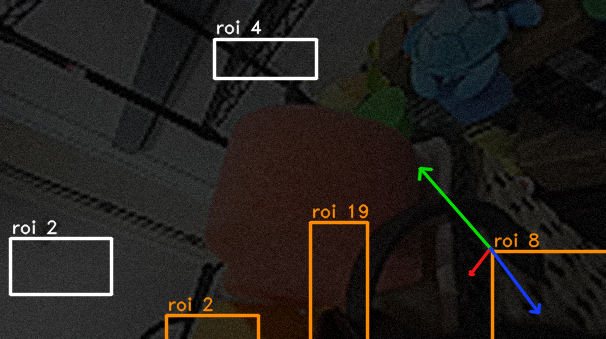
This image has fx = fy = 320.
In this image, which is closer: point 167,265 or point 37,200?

point 37,200

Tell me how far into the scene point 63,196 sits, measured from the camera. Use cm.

251.8 centimetres

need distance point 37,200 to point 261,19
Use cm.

251.7 centimetres

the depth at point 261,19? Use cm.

85.9 centimetres

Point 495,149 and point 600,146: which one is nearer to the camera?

point 600,146

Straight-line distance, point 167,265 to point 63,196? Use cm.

101.4 centimetres

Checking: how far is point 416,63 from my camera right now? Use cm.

58.1 centimetres

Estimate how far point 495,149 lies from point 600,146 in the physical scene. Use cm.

22.2 centimetres

